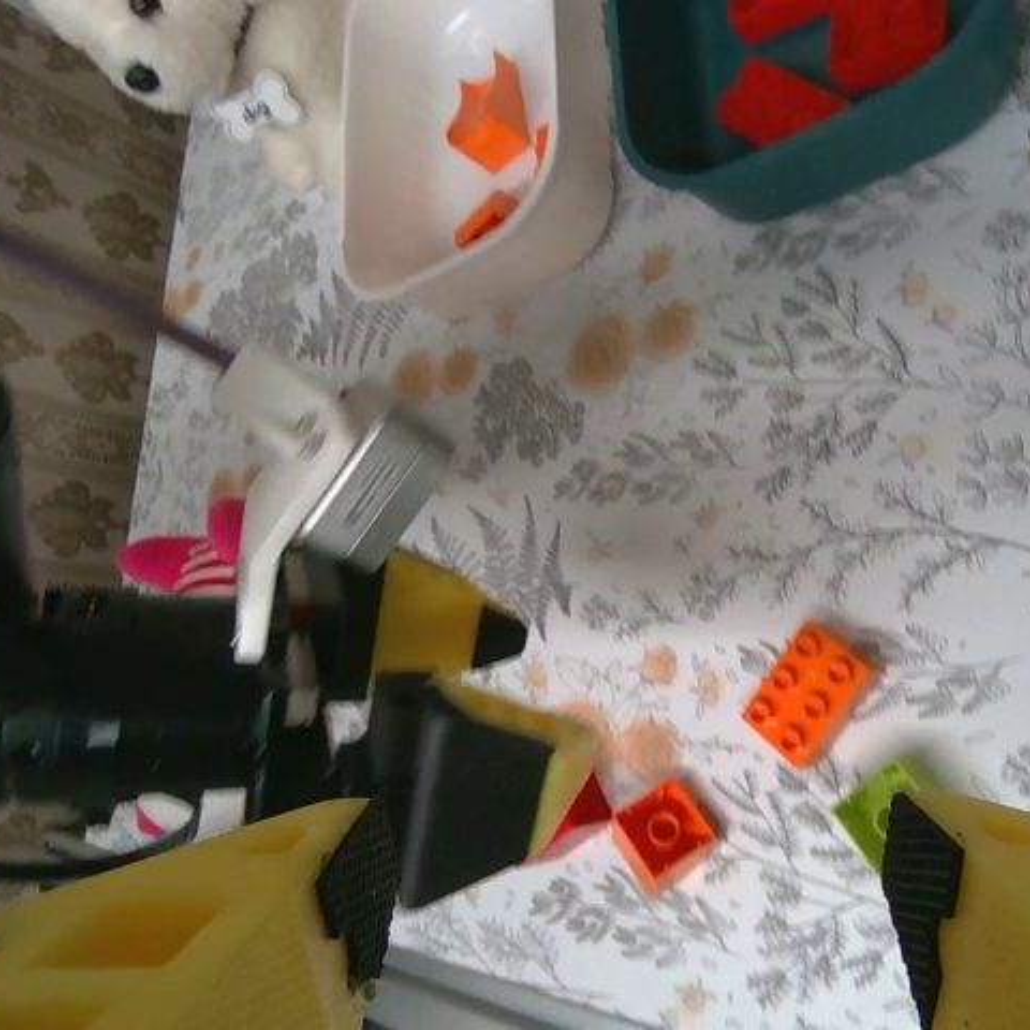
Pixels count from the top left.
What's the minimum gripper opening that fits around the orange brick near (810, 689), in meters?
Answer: 0.03 meters
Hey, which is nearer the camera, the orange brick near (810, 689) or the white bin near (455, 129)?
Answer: The orange brick is closer to the camera.
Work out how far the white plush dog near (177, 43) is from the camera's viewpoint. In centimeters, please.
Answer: That's 46 centimeters.
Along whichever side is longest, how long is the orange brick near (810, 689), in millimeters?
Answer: I make the orange brick near (810, 689) about 49 millimeters.
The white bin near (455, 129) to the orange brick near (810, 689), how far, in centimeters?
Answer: Roughly 38 centimeters.
